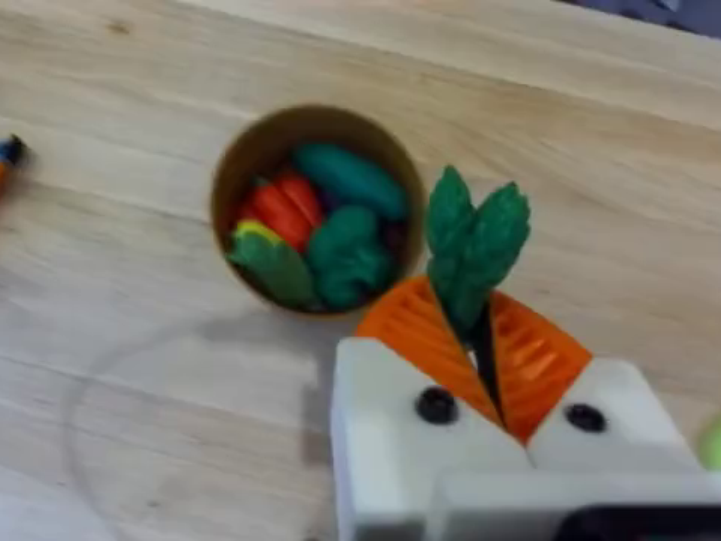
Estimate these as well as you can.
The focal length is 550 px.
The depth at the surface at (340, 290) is 358 millimeters.
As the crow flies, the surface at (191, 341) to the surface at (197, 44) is 253 millimeters.
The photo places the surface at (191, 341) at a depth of 410 millimeters.
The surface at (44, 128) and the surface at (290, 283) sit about 262 millimeters from each other.
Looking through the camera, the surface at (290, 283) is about 345 millimeters away.
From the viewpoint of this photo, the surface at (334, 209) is 385 millimeters away.
